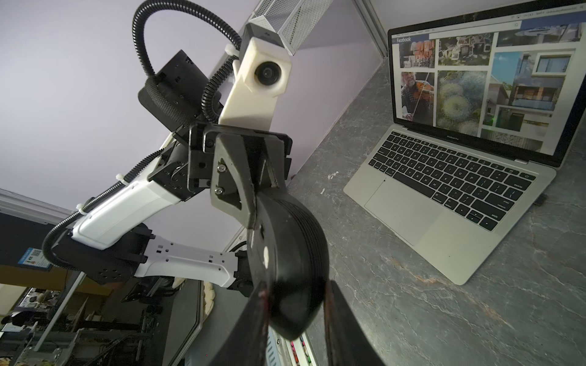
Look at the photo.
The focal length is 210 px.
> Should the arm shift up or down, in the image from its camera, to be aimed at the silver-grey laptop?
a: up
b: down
a
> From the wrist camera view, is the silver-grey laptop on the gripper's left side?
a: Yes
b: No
b
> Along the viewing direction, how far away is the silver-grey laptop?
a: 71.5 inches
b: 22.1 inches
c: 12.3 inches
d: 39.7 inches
c
